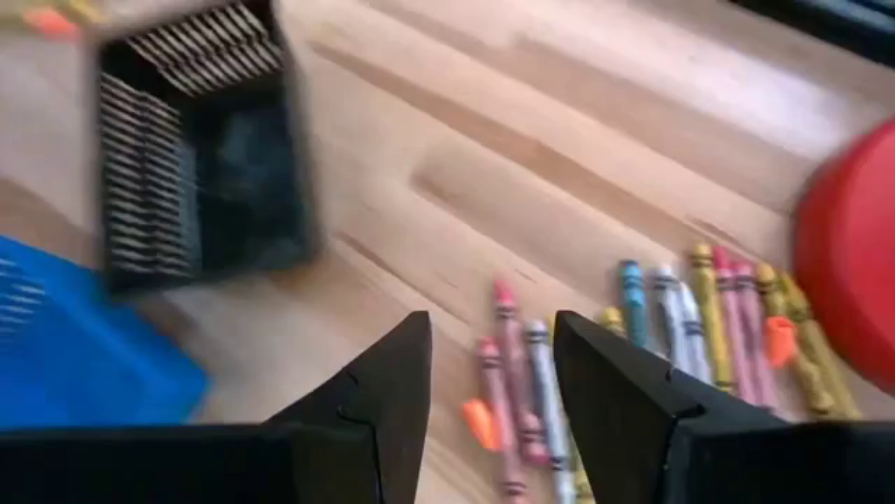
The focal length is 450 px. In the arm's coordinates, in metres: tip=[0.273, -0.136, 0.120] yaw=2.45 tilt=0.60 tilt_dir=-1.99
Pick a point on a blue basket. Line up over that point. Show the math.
Blue basket: pixel (94, 371)
Going straight down, the gripper lands at: (523, 339)
Gap right in the picture ≈ -0.256 m
Gap up in the picture ≈ -0.019 m
Picture right, in the arm's axes = (cos(yaw), sin(yaw)) = (cos(2.45), sin(2.45)) = (-0.770, 0.638)
Picture up, in the arm's axes = (-sin(yaw), cos(yaw)) = (-0.638, -0.770)
Move = gap right * picture right + gap up * picture up = -0.256 * (-0.770, 0.638) + (-0.019) * (-0.638, -0.770) = (0.209, -0.149) m
Target = tip + move = (0.273, -0.136) + (0.209, -0.149) = (0.482, -0.285) m
Length of the move = sqrt(0.209^2 + (-0.149)^2) = 0.257 m
Already lined up (within 0.02 m)? 0.257 >= 0.02, so no
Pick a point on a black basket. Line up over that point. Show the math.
Black basket: pixel (206, 189)
Going straight down, the gripper lands at: (523, 339)
Gap right in the picture ≈ -0.194 m
Gap up in the picture ≈ 0.093 m
Picture right, in the arm's axes = (cos(yaw), sin(yaw)) = (cos(2.45), sin(2.45)) = (-0.770, 0.638)
Picture up, in the arm's axes = (-sin(yaw), cos(yaw)) = (-0.638, -0.770)
Move = gap right * picture right + gap up * picture up = -0.194 * (-0.770, 0.638) + 0.093 * (-0.638, -0.770) = (0.090, -0.195) m
Target = tip + move = (0.273, -0.136) + (0.090, -0.195) = (0.363, -0.331) m
Length of the move = sqrt(0.090^2 + (-0.195)^2) = 0.215 m
Already lined up (within 0.02 m)? 0.215 >= 0.02, so no
